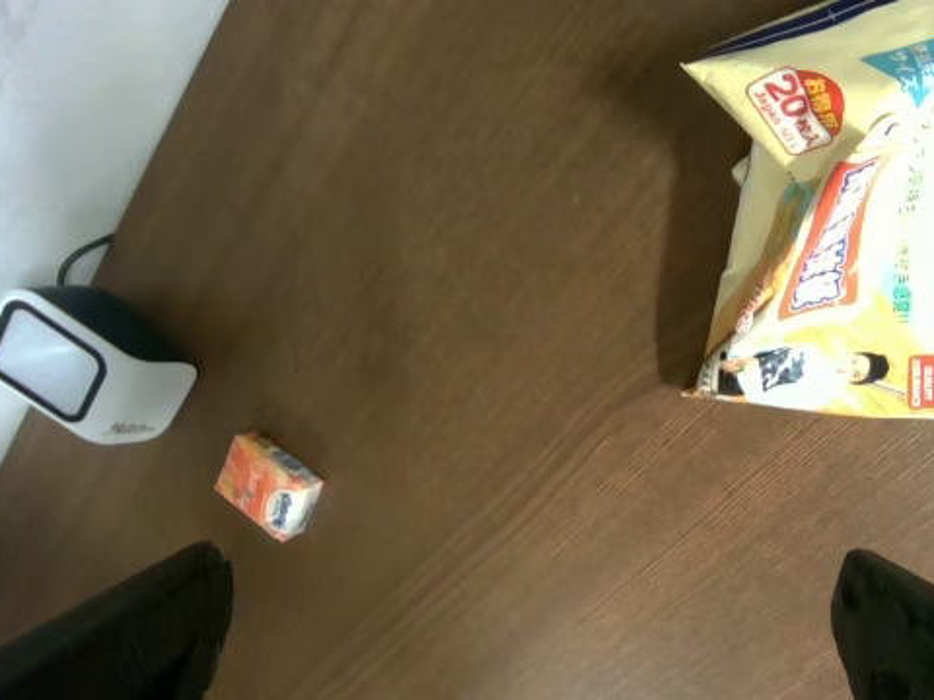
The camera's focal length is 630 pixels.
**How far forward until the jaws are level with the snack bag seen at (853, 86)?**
Close to 190 mm.

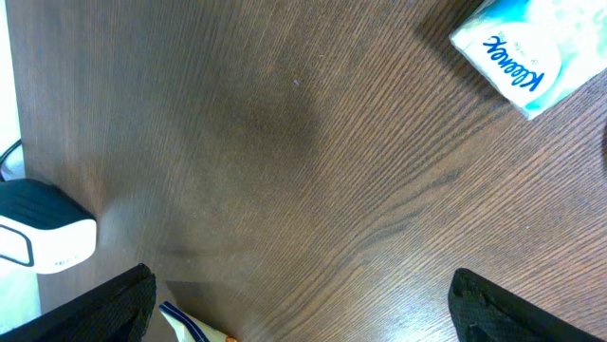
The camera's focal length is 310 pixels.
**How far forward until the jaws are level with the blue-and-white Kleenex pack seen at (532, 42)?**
Close to 60 mm.

